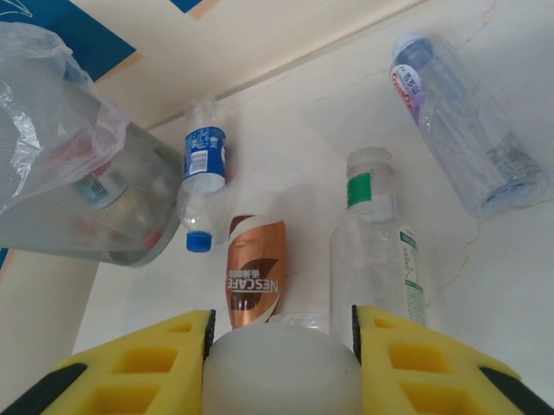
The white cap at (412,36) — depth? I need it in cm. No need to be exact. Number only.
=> 30
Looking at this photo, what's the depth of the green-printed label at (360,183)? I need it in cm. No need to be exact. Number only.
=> 28
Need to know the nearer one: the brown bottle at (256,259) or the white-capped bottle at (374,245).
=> white-capped bottle
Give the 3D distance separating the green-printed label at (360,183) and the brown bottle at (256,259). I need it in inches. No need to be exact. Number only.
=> 5
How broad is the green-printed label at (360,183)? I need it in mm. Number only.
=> 20
